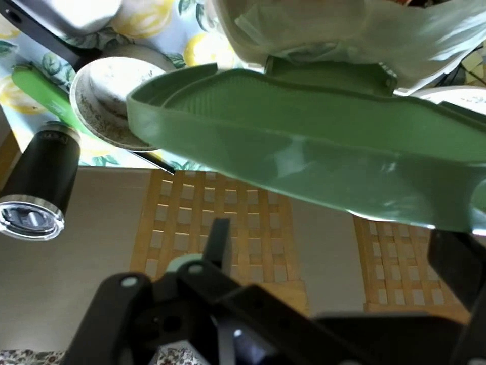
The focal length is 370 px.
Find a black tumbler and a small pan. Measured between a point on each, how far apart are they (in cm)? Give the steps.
Black tumbler: at (43, 172), depth ≈ 55.1 cm
Small pan: at (104, 96), depth ≈ 58.0 cm
Difference in the image plane ≈ 14.3 cm
Depth difference = 58.0 − 55.1 = 2.9 cm
Total distance = √(difference in the image plane² + depth difference²) = √(14.3² + 2.9²) = 14.6 cm
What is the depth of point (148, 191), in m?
0.892
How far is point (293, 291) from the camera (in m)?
0.889
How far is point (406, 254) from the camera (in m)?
1.177
